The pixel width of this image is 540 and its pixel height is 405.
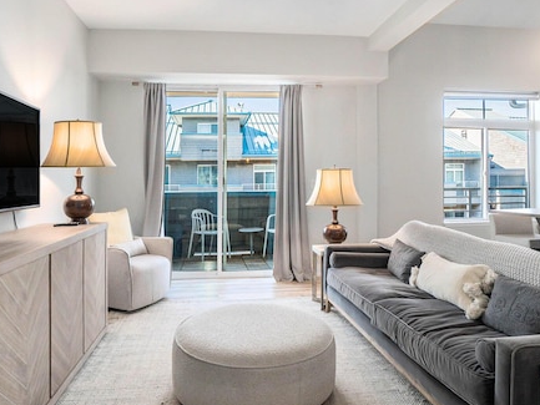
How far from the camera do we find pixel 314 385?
6.30 feet

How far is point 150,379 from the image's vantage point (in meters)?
2.31

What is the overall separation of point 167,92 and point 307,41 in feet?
5.56

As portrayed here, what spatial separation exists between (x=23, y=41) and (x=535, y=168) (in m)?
5.81

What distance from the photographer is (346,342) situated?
284 cm

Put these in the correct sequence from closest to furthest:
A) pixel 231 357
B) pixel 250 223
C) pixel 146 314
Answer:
pixel 231 357 < pixel 146 314 < pixel 250 223

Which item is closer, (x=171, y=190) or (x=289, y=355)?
(x=289, y=355)

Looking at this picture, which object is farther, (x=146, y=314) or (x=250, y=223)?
(x=250, y=223)

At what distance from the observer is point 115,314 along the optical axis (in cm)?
339

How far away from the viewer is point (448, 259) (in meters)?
2.79

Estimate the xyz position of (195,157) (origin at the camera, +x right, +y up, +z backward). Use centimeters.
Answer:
(-88, 53, -469)

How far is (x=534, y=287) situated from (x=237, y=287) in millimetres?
2953

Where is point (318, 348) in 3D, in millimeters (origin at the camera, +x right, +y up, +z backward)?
(232, -702, -1973)

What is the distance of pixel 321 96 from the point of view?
4815 mm

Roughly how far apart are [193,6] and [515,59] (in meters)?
4.06

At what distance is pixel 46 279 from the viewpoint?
6.15 feet

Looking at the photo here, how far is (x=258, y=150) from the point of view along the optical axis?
4.81 m

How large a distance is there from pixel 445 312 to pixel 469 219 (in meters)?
3.49

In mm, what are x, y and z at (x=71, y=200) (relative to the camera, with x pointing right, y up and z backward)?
(-1417, 19, -2826)

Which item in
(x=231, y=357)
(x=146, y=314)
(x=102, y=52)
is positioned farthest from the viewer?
(x=102, y=52)

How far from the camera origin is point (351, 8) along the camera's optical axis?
3724 millimetres

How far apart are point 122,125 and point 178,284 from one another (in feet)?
6.28

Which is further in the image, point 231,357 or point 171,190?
point 171,190
